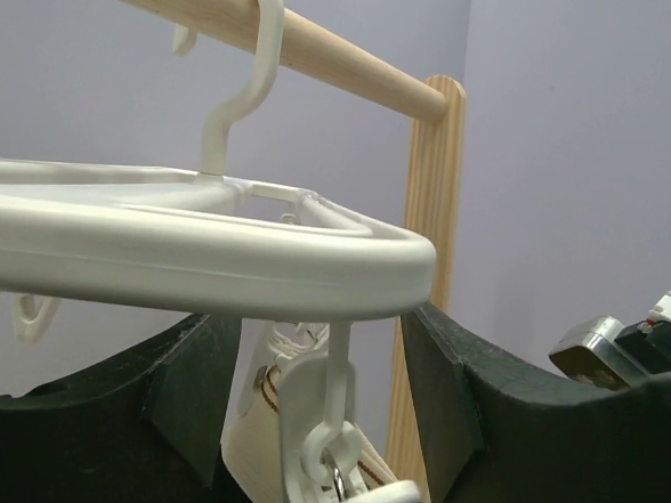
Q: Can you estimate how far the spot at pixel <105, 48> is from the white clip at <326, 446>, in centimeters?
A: That's roughly 39.9 cm.
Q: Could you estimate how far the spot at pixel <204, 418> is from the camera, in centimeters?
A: Somewhere near 10.7 cm.
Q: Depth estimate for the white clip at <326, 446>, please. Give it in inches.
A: Estimated at 4.2 in.
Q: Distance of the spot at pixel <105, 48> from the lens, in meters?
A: Approximately 0.378 m.
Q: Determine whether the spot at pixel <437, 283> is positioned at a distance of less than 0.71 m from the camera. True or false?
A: True.
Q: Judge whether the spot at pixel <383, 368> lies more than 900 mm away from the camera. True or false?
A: False.
